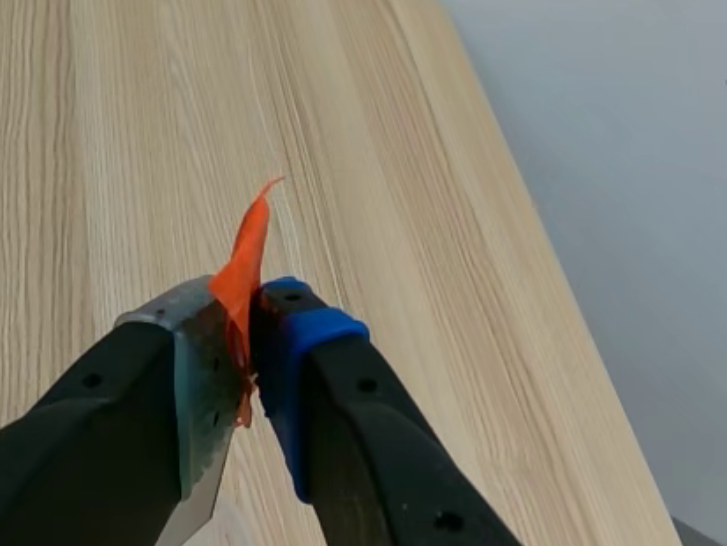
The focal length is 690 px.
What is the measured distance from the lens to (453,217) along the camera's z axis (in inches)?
23.48

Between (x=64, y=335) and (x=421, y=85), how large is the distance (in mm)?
417

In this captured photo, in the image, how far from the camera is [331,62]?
0.641 meters

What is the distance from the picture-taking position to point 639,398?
1116 millimetres

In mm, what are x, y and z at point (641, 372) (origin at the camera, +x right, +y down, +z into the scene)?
(422, 152, 1072)

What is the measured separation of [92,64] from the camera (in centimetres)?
53.2

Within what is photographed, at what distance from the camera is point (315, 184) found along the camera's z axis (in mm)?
556

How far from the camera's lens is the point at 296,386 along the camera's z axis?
10.5 centimetres

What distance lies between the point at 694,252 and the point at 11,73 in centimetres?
79.2

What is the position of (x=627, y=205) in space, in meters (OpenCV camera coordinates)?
(0.324, -0.083, 0.873)

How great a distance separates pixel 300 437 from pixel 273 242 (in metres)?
0.408

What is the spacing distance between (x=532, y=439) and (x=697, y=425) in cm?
73.9

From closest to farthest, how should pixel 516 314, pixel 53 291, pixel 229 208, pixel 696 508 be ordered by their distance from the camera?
pixel 53 291 → pixel 229 208 → pixel 516 314 → pixel 696 508

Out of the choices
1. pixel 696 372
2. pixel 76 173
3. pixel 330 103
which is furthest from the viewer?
pixel 696 372

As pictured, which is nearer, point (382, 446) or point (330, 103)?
point (382, 446)

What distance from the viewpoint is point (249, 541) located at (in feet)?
1.007

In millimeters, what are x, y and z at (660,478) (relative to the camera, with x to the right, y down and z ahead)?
(525, 364, 1241)

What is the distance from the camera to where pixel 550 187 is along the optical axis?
891mm

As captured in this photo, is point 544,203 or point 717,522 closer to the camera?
point 544,203

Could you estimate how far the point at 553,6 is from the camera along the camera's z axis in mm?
734

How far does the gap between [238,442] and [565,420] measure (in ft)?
0.835

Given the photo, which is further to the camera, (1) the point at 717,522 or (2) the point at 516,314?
(1) the point at 717,522

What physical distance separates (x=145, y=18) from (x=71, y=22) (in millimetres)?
62
